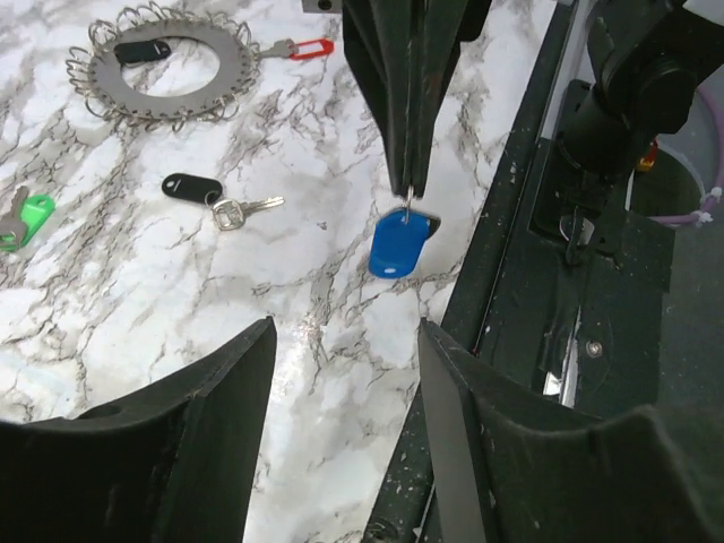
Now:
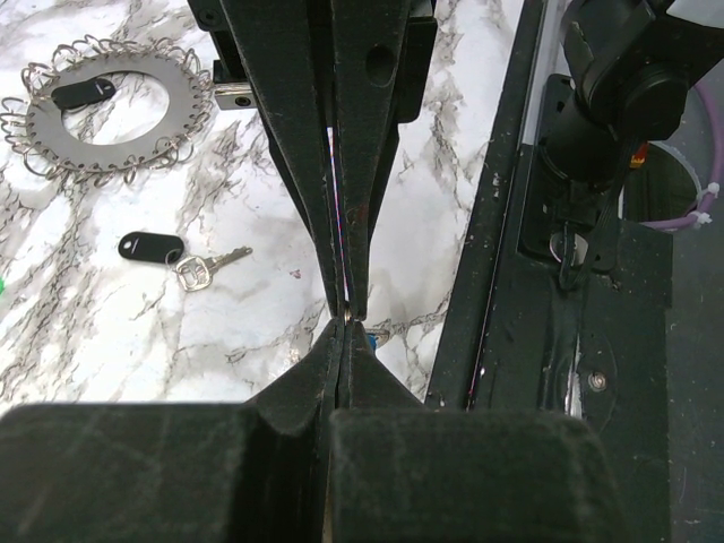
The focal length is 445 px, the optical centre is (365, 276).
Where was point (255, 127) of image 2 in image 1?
[295, 96]
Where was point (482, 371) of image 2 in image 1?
[487, 329]
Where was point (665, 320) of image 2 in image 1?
[662, 303]
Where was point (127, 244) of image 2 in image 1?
[170, 183]
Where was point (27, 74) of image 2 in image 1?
[94, 28]
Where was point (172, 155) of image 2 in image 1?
[218, 112]
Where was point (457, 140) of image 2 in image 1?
[481, 128]
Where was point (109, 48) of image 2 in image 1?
[169, 15]
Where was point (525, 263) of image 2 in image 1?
[535, 239]
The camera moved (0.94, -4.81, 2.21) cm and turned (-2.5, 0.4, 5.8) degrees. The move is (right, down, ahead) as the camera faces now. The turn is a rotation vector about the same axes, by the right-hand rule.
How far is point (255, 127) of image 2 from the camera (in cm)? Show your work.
Match in image 1: (295, 96)
Lens distortion: small
With the camera's turn undone = (295, 96) rotated by (2.5, -0.4, -5.8) degrees = (271, 81)
Parallax in y = 81 − 127 = -46 px
Pixels from centre = 81 − 276 = -195 px
Depth = (focal length × move down − pixels from centre × move ahead) ÷ parallax = (445 × (-4.81) − (-195) × 2.21) ÷ (-46) = (-2140.45 − (-430.95)) ÷ (-46) = -1709.5 ÷ (-46) = 37.2 cm
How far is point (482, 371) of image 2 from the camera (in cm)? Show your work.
Match in image 1: (487, 329)
Lens distortion: small
With the camera's turn undone = (487, 329) rotated by (2.5, -0.4, -5.8) degrees = (487, 297)
Parallax in y = 297 − 371 = -74 px
Pixels from centre = 297 − 276 = 21 px
Depth = (focal length × move down − pixels from centre × move ahead) ÷ parallax = (445 × (-4.81) − 21 × 2.21) ÷ (-74) = (-2140.45 − 46.41) ÷ (-74) = -2186.86 ÷ (-74) = 29.6 cm
